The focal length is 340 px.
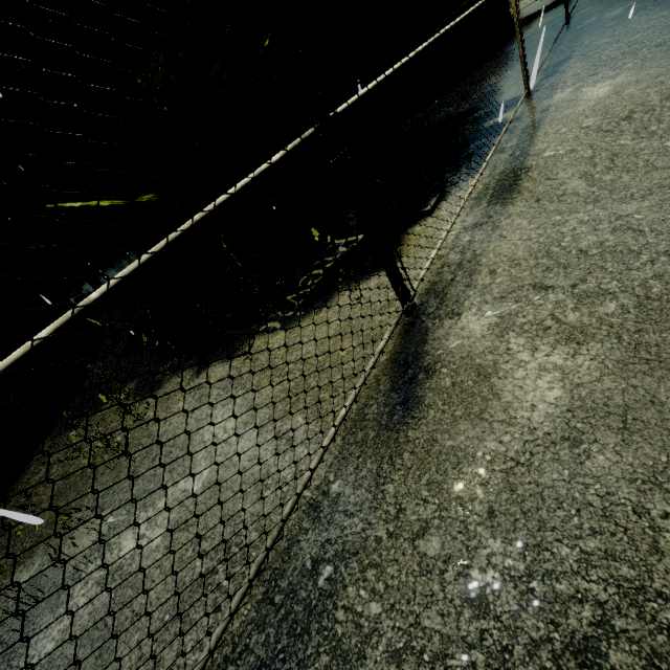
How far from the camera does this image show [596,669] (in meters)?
1.06

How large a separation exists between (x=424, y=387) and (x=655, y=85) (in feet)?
15.0

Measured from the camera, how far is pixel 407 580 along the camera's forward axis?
143 cm

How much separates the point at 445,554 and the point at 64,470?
164 inches

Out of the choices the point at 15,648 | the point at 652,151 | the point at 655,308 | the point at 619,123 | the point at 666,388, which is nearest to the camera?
the point at 666,388

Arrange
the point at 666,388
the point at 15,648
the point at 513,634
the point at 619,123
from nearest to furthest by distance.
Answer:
the point at 513,634 → the point at 666,388 → the point at 15,648 → the point at 619,123

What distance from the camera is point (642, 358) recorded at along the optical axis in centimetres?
167

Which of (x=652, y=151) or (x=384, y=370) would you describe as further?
(x=652, y=151)

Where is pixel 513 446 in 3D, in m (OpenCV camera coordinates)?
(0.86, 0.54, 1.62)

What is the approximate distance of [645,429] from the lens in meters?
1.45

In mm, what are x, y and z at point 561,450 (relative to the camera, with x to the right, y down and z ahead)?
(1025, 523, 1516)

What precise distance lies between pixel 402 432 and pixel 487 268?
1597mm

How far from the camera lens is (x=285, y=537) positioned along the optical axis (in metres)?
1.83

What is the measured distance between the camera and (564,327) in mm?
1977

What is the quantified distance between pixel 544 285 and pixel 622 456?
1.25 m

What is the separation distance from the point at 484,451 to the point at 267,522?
1.28 metres

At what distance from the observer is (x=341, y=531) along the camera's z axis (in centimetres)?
171

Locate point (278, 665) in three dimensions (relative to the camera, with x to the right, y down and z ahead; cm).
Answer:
(-24, 140, 142)

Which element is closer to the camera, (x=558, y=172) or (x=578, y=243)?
(x=578, y=243)

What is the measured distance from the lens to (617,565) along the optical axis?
120 cm

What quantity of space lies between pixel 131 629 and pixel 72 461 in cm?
262

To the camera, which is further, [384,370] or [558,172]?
[558,172]

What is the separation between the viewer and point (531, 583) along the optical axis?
1.26 meters
